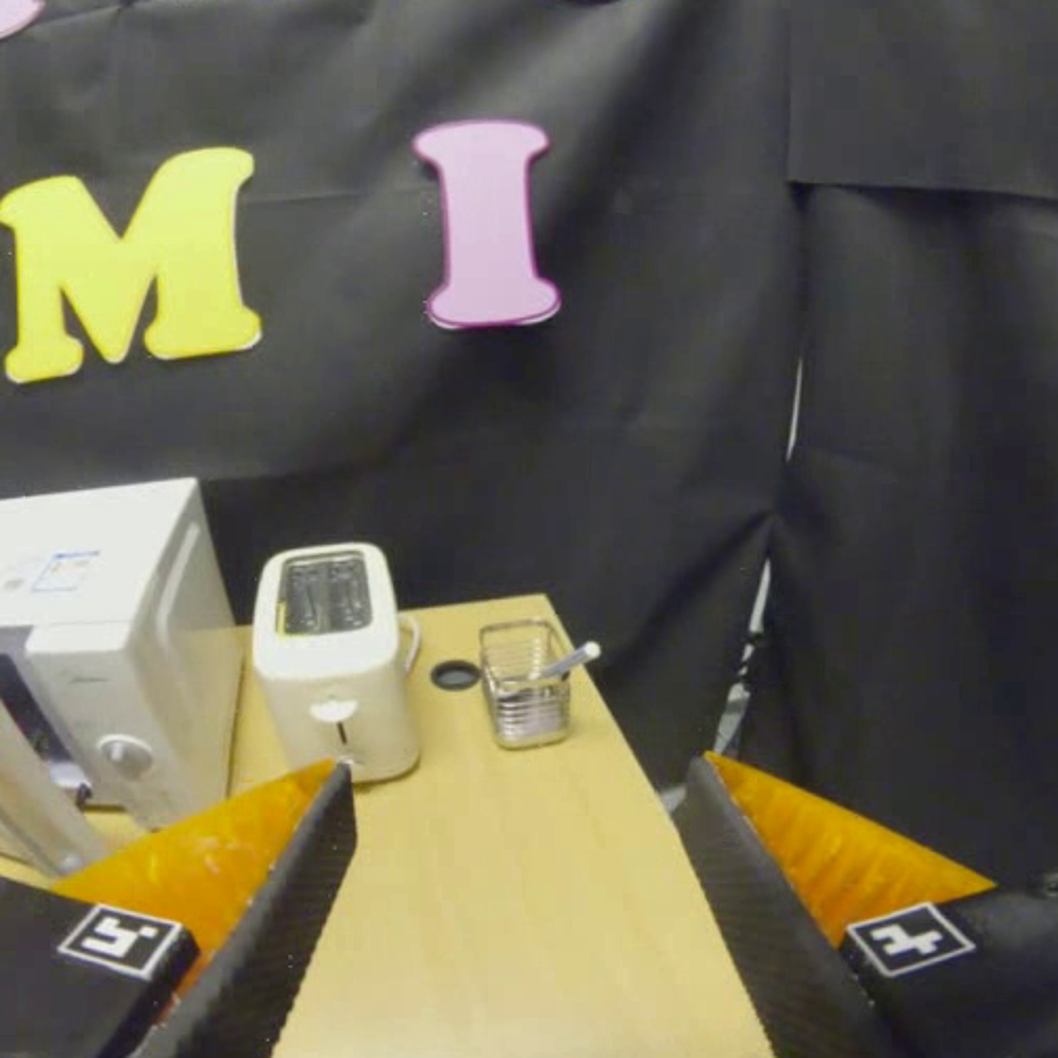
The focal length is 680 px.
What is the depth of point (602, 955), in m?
0.378
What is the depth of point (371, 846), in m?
0.482
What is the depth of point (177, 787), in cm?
43.5
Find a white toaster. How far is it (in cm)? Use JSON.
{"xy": [331, 657], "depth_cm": 50.7}
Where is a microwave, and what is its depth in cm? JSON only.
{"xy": [26, 615], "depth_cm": 38.8}
